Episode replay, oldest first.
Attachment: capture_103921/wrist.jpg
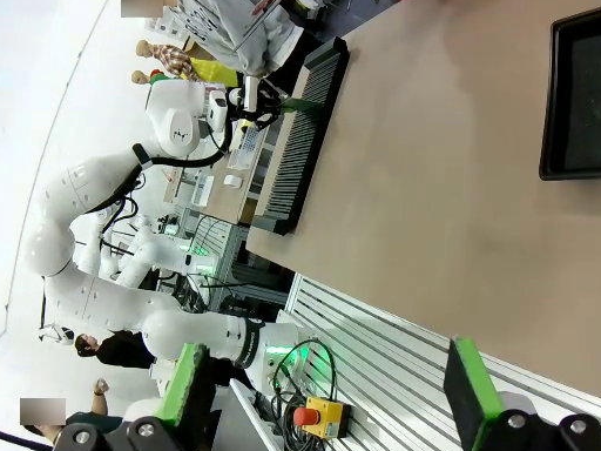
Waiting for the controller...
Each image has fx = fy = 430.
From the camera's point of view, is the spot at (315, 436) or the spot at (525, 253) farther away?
spot at (315, 436)
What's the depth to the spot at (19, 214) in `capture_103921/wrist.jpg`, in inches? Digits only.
175.1
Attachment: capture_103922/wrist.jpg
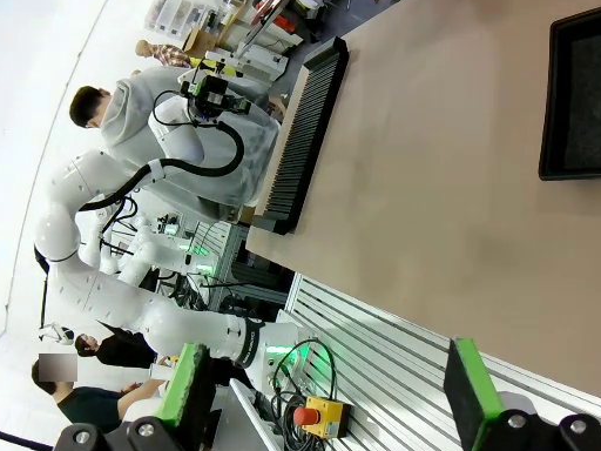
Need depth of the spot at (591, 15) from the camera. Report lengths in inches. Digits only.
12.7
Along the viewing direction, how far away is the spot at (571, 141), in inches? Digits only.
13.7
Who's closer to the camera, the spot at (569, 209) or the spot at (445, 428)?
spot at (569, 209)
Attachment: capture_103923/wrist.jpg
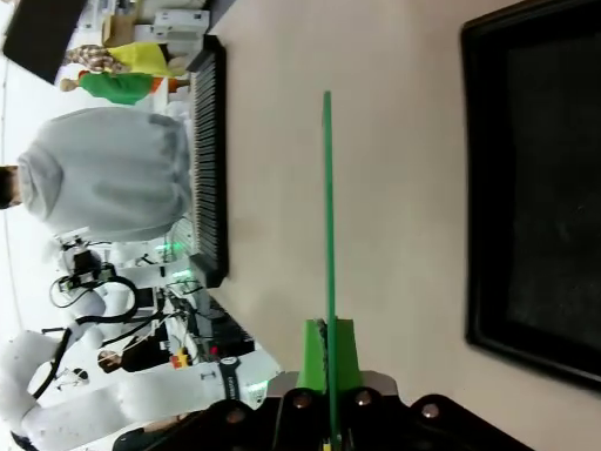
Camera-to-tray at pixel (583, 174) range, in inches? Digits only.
6.8
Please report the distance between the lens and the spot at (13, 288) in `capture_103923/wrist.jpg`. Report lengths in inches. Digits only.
173.2
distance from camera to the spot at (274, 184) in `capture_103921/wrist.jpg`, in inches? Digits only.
42.3
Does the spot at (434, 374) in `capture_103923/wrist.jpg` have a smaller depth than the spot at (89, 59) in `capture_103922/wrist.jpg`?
Yes
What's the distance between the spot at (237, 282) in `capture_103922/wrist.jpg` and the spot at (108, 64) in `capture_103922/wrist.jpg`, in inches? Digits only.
158.2
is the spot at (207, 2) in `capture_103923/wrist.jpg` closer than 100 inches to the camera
No
